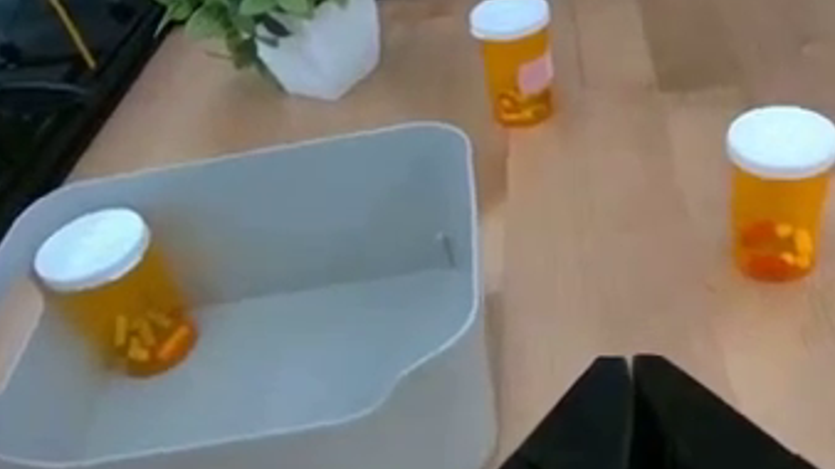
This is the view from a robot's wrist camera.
Q: Is the white pot at (322, 58) positioned on the right or on the left of the orange pill bottle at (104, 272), as seen in the image?
A: Right
Q: Would getting the white pot at (322, 58) to the orange pill bottle involve moving it closer to the camera or farther from the camera?
A: Closer
Q: To head to the orange pill bottle, should the white pot at (322, 58) move down or up in the image?
A: Down
